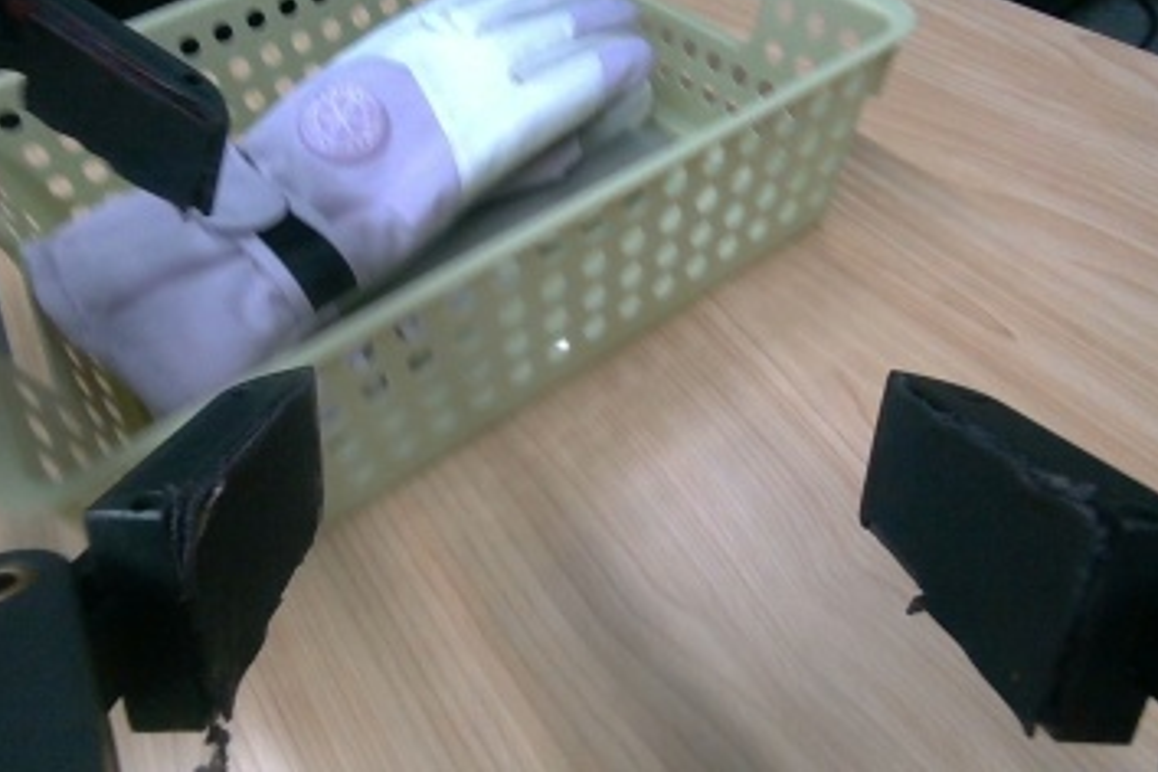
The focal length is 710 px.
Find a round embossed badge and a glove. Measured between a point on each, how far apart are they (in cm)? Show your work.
Round embossed badge: pixel (341, 119), depth ~ 24.4 cm
Glove: pixel (472, 96), depth ~ 24.8 cm
Offset in the image plane ~ 4.6 cm
Depth offset = 24.8 - 24.4 = 0.4 cm
Straight-line distance = sqrt(offset in the image plane**2 + depth offset**2) = sqrt(4.6**2 + 0.4**2) = 4.6 cm
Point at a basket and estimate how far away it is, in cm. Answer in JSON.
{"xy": [567, 266], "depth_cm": 20.5}
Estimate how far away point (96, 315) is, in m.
0.208
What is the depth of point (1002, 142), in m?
0.304
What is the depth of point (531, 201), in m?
0.287
